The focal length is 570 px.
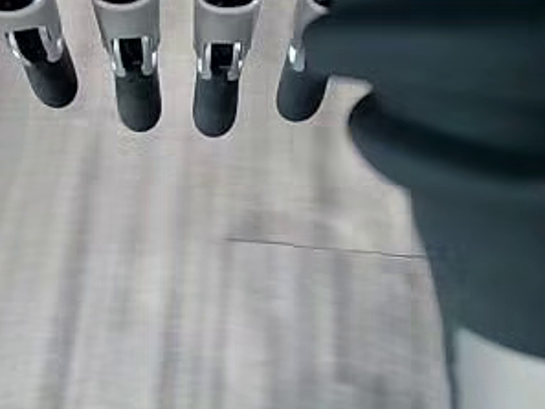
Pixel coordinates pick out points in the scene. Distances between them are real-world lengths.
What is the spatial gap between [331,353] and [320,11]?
50.6 centimetres

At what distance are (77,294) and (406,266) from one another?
0.327 metres

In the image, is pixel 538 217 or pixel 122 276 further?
pixel 122 276

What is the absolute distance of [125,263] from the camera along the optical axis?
57.3 centimetres

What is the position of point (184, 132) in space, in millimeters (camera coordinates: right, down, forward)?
(-98, -80, 626)

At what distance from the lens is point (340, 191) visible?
610 mm

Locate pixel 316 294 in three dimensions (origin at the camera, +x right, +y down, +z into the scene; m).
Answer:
(0.041, 0.087, 0.573)

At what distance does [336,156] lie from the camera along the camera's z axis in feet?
2.046

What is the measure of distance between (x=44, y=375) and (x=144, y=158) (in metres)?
0.243

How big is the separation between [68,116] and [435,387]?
18.33 inches

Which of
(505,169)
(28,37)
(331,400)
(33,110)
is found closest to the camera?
(505,169)

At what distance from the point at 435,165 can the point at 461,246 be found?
11mm

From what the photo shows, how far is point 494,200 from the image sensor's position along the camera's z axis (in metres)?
0.067

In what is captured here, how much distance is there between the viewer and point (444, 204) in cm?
7.2

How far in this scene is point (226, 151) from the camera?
0.621 meters

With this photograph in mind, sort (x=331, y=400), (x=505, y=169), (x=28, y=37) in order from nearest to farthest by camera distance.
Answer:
(x=505, y=169) → (x=28, y=37) → (x=331, y=400)

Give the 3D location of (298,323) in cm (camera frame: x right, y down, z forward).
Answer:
(2.3, 11.4, 56.4)

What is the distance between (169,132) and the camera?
62.5cm

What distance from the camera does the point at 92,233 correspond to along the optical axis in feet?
1.901

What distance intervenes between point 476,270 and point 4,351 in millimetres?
563

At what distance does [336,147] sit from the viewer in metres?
0.628

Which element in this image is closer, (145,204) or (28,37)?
(28,37)

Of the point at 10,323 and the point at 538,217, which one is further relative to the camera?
the point at 10,323
